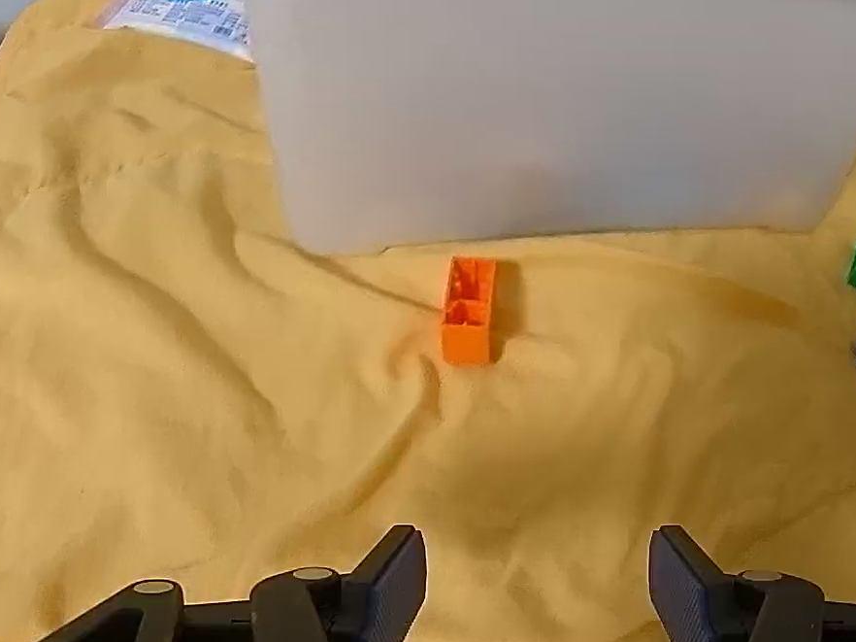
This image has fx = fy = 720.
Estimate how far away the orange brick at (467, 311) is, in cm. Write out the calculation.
Real span: about 3.7 cm
Endpoints: (465, 364), (470, 258)
Span in pixels = sqrt((470 - 465)^2 + (364 - 258)^2) = 106 px
Distance = focal length * real span / span in pixels = 720 * 3.7 / 106 = 25.1 cm
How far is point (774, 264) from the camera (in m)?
0.29
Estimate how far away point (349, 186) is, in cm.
24.7
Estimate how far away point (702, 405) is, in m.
0.24
